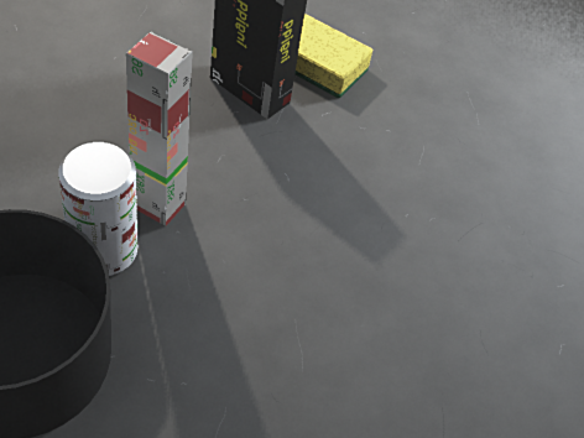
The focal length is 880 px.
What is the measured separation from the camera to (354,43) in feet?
3.340

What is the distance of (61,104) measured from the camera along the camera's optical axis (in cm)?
95.1

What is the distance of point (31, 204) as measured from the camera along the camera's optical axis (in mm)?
863

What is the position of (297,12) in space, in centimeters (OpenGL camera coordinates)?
(0.6, 20.6, -88.0)

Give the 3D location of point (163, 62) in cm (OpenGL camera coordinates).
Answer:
(-10.5, 12.9, -71.4)

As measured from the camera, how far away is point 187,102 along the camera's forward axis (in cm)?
76.8

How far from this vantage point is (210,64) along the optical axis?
987mm

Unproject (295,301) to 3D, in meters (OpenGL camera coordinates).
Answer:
(0.003, -0.077, -0.832)

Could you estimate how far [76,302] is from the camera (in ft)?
2.613

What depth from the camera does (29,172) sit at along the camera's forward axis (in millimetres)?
887

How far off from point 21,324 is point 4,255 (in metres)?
0.064

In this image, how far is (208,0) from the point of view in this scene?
1.089m

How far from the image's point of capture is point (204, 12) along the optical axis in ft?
3.523

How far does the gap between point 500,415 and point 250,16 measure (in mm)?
449
